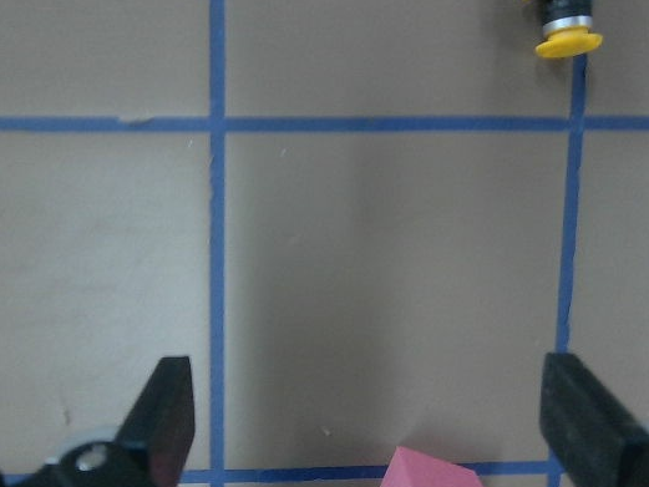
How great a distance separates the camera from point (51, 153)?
0.373m

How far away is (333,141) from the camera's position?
38.0 cm

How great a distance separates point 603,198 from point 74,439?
395mm

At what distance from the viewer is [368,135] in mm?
380

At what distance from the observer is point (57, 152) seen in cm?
37.3

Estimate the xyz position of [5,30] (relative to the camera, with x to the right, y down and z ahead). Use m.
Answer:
(-0.201, -0.134, 0.361)

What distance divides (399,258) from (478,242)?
0.055 meters

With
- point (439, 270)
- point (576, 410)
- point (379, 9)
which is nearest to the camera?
point (576, 410)

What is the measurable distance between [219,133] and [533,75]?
209 mm

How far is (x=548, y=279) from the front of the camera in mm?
399

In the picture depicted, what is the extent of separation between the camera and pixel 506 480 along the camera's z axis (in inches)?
16.47

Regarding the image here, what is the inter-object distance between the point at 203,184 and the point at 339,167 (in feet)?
0.294

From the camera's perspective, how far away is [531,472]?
1.373 ft

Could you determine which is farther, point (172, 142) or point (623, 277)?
point (623, 277)

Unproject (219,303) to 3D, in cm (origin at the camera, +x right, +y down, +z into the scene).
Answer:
(-7.0, 4.0, 39.2)

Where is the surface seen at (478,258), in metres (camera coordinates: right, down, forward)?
(0.104, 0.010, 0.395)

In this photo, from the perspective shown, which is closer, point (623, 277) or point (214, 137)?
point (214, 137)

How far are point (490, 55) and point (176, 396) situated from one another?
1.063 ft

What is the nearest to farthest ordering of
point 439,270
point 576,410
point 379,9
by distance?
point 576,410 < point 379,9 < point 439,270

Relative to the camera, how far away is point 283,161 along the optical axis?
1.247 feet

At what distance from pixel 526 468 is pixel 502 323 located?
10.8cm

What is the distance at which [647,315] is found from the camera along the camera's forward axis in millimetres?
406

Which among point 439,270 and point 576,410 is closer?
point 576,410
